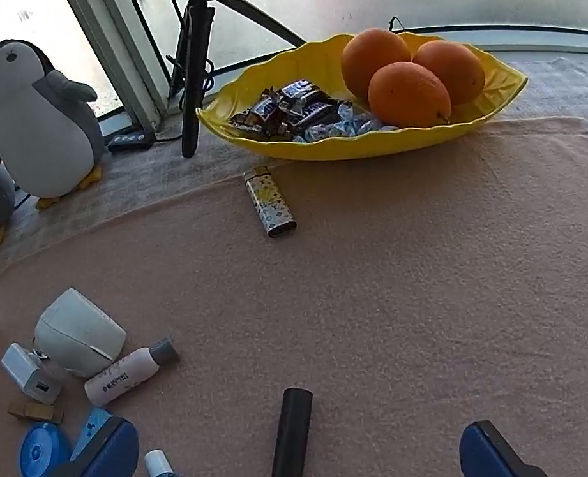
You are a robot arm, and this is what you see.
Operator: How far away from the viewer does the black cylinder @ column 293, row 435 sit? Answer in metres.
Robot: 0.187 metres.
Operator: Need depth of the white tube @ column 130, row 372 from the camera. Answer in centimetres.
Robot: 22.9 centimetres.
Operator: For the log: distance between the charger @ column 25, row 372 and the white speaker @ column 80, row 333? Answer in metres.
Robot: 0.069 metres.
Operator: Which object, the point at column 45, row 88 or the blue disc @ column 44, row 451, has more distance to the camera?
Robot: The point at column 45, row 88.
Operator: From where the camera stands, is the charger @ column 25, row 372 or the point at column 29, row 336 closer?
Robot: The charger @ column 25, row 372.
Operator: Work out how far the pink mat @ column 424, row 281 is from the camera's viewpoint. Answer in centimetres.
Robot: 24.7 centimetres.
